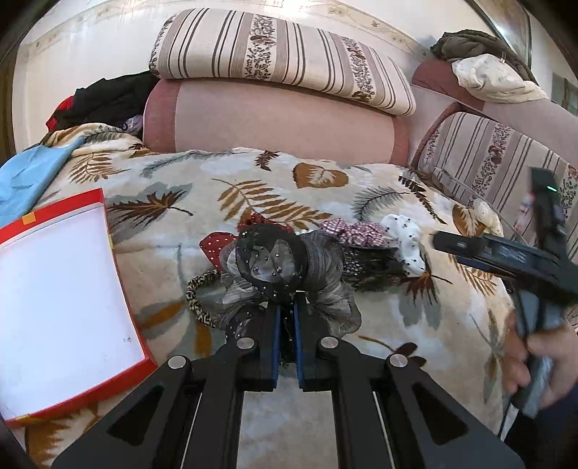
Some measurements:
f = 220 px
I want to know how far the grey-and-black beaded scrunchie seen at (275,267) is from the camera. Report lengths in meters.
0.111
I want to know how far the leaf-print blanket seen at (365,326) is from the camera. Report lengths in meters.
0.195
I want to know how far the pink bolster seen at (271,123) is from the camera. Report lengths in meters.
0.489
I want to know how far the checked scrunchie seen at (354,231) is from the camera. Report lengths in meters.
0.240
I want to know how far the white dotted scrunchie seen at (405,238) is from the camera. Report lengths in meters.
0.246
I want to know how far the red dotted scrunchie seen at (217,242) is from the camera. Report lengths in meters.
0.195
